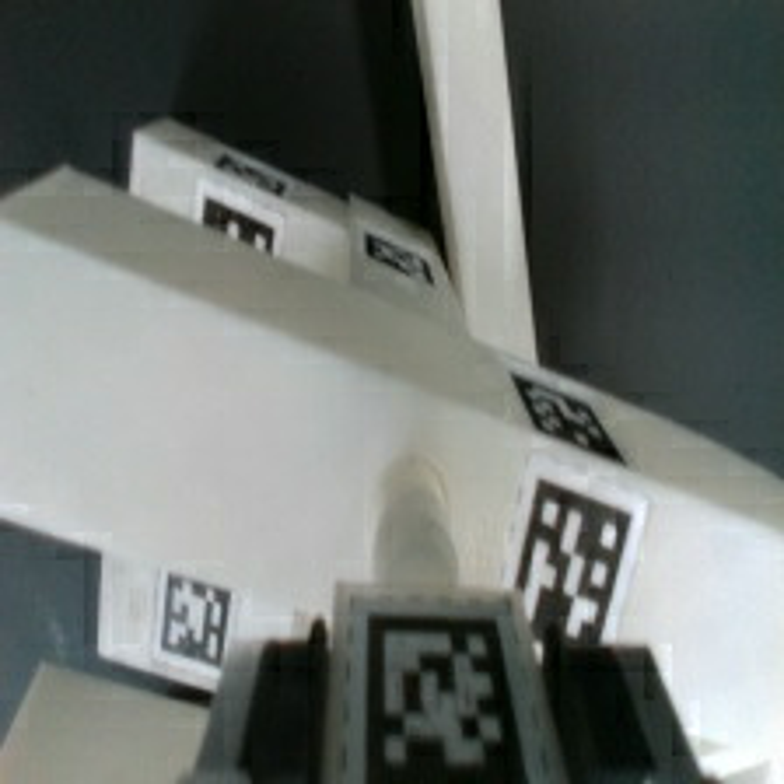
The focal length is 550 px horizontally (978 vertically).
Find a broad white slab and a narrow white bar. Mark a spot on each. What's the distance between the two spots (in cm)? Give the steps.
Broad white slab: at (246, 386), depth ≈ 9.4 cm
Narrow white bar: at (474, 159), depth ≈ 15.9 cm
Offset across the image ≈ 6.0 cm
Depth offset = 15.9 - 9.4 = 6.5 cm
Distance = sqrt(offset across the image^2 + depth offset^2) = sqrt(6.0^2 + 6.5^2) = 8.8 cm
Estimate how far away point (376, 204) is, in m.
0.19
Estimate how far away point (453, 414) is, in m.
0.10
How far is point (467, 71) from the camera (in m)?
0.15
